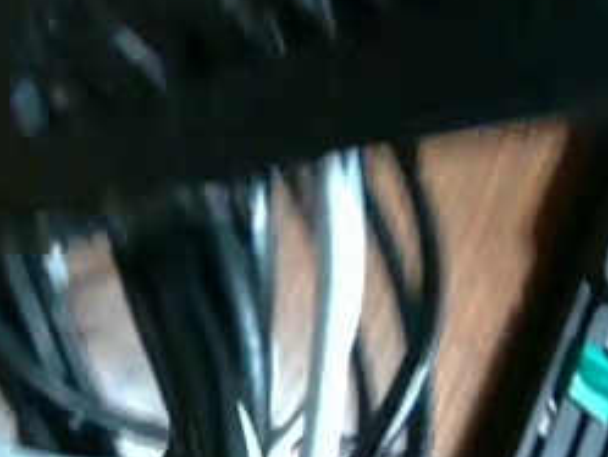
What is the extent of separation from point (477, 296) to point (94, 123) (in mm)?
252

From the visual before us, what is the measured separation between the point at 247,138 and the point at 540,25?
0.86 inches

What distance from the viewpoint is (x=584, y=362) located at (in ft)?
0.986

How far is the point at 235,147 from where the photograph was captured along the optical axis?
0.196 feet

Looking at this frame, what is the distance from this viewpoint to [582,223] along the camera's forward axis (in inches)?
12.99

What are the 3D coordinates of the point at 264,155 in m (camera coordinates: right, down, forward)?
(-0.003, -0.005, 0.059)

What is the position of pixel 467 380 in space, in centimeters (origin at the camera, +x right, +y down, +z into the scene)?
(6.1, 5.7, 29.8)

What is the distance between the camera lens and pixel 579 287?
310 millimetres

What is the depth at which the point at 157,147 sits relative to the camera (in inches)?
2.50

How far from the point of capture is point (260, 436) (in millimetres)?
79

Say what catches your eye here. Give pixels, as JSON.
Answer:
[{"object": "cable strands", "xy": [245, 353]}]

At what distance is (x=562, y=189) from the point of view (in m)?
0.335

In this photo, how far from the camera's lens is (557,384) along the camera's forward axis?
30.0 cm
